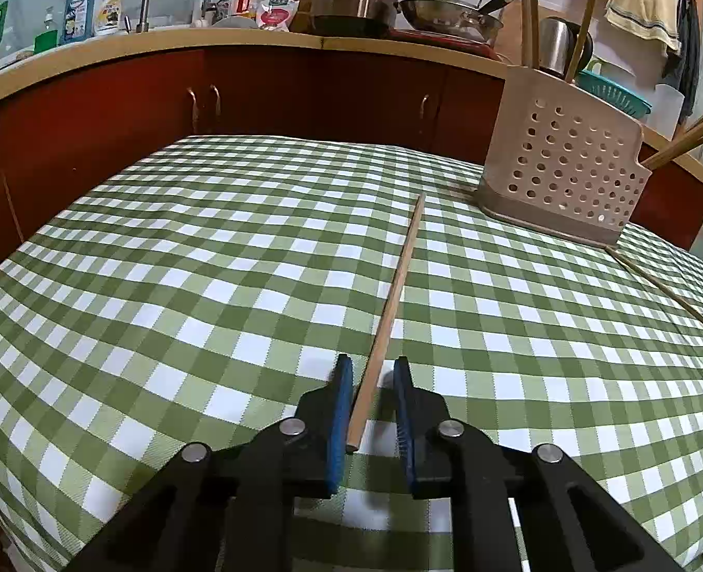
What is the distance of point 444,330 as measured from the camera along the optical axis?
6.07 inches

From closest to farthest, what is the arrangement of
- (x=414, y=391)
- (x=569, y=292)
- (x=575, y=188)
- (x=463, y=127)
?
(x=414, y=391) → (x=569, y=292) → (x=575, y=188) → (x=463, y=127)

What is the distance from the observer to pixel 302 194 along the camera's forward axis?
0.850 ft

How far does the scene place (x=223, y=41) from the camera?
0.446 meters

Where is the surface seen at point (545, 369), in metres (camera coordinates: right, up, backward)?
(0.097, -0.042, -0.137)

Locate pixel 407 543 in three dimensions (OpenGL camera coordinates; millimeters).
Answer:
(16, -81, -76)

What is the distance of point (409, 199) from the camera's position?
0.906 ft

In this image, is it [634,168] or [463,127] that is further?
[463,127]

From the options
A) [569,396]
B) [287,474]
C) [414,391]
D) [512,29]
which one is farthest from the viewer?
[512,29]

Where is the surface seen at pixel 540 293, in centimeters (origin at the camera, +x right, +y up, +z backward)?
(12.7, -0.5, -18.9)

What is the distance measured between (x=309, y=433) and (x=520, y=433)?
0.298 ft

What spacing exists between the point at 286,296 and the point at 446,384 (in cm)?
8.7

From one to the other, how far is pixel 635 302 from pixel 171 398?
0.330 m

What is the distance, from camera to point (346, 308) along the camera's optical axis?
0.157 m

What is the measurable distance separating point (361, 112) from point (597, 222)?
666 mm

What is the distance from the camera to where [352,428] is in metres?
0.103

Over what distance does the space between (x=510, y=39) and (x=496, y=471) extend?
128.8cm

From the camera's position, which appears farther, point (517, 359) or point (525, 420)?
point (517, 359)

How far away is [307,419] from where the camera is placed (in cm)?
8.3

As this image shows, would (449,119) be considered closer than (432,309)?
No

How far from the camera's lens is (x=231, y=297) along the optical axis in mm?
152

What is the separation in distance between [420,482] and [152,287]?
156mm

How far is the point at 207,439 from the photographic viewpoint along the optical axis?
9.6 cm
